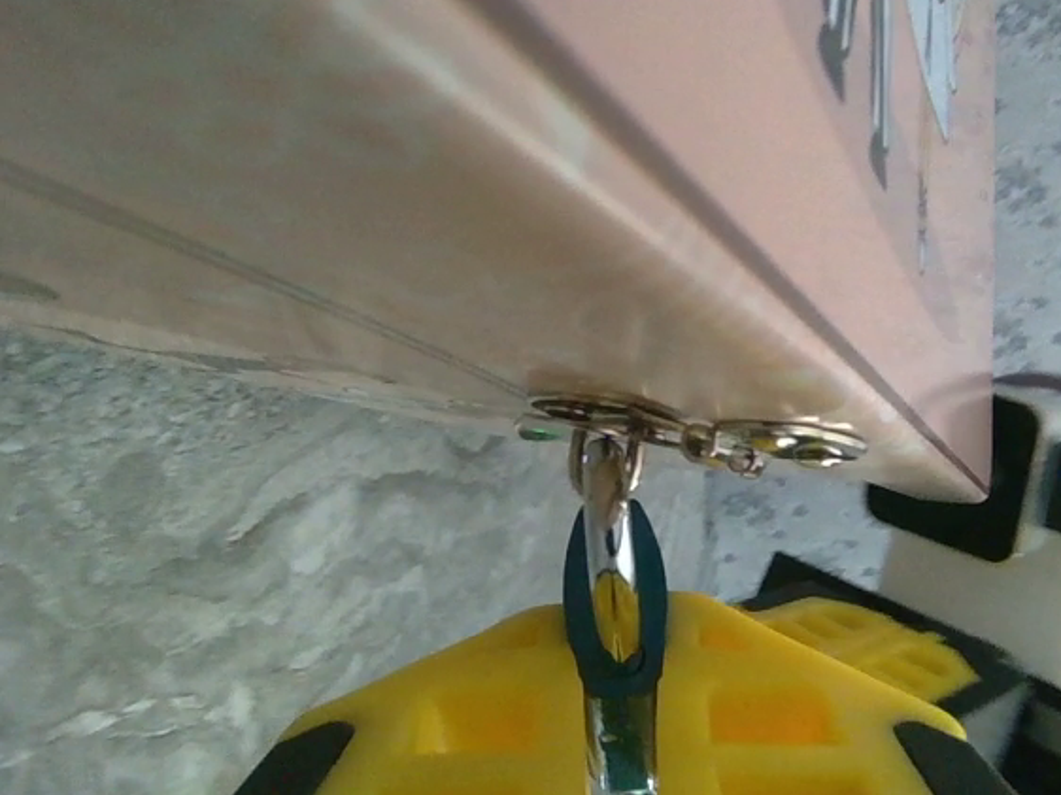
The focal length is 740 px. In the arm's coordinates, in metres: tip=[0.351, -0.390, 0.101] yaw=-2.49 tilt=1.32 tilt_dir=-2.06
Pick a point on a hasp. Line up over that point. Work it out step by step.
Hasp: at (633, 422)
Spot straight below the gripper: (123, 584)
Gap right in the picture: about -0.005 m (as if seen from straight overhead; perspective puts the point's pixel right of the landing spot)
Gap up in the picture: about 0.029 m
Picture right, in the arm's axes = (cos(yaw), sin(yaw)) = (cos(-2.49), sin(-2.49)) = (-0.795, -0.606)
Picture up, in the arm's axes = (-sin(yaw), cos(yaw)) = (0.606, -0.795)
Move = gap right * picture right + gap up * picture up = -0.005 * (-0.795, -0.606) + 0.029 * (0.606, -0.795) = (0.022, -0.020) m
Target = tip + move = (0.351, -0.390) + (0.022, -0.020) = (0.373, -0.410) m
Length of the move = sqrt(0.022^2 + (-0.020)^2) = 0.030 m
Lined up to begin with (within 0.02 m)? 0.030 >= 0.02, so no
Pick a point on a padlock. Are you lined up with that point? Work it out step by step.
Padlock: at (612, 573)
Spot straight below the gripper: (123, 584)
Gap right in the picture: about -0.012 m (as if seen from straight overhead; perspective puts the point's pixel right of the landing spot)
Gap up in the picture: about 0.013 m
Picture right, in the arm's axes = (cos(yaw), sin(yaw)) = (cos(-2.49), sin(-2.49)) = (-0.795, -0.606)
Picture up, in the arm's axes = (-sin(yaw), cos(yaw)) = (0.606, -0.795)
Move = gap right * picture right + gap up * picture up = -0.012 * (-0.795, -0.606) + 0.013 * (0.606, -0.795) = (0.017, -0.003) m
Target = tip + move = (0.351, -0.390) + (0.017, -0.003) = (0.368, -0.393) m
Length of the move = sqrt(0.017^2 + (-0.003)^2) = 0.017 m
Lined up (within 0.02 m)? 0.017 < 0.02, so yes
